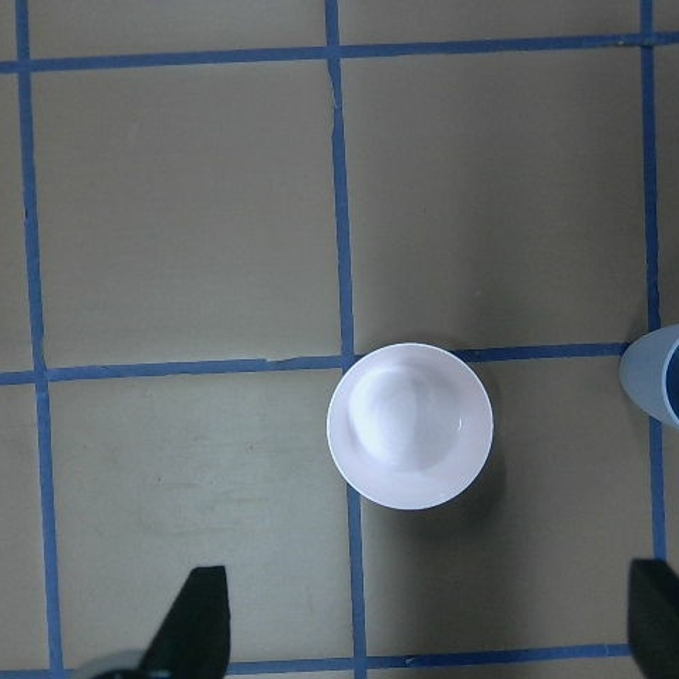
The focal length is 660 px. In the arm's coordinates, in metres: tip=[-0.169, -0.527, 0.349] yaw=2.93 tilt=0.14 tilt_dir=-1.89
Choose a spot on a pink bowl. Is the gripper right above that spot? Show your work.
Pink bowl: pixel (409, 423)
Going straight down, the gripper lands at: (387, 425)
Offset right in the image ≈ 0.018 m
Offset up in the image ≈ 0.001 m
Image right, in the arm's axes = (cos(yaw), sin(yaw)) = (cos(2.93), sin(2.93)) = (-0.978, 0.210)
Image up, in the arm's axes = (-sin(yaw), cos(yaw)) = (-0.210, -0.978)
Move = offset right × image right + offset up × image up = 0.018 × (-0.978, 0.210) + 0.001 × (-0.210, -0.978) = (-0.018, 0.003) m
Target = tip + move = (-0.169, -0.527) + (-0.018, 0.003) = (-0.187, -0.524) m
Length of the move = √((-0.018)² + 0.003²) = 0.018 m
Lined up (within 0.02 m)? 0.018 < 0.02, so yes
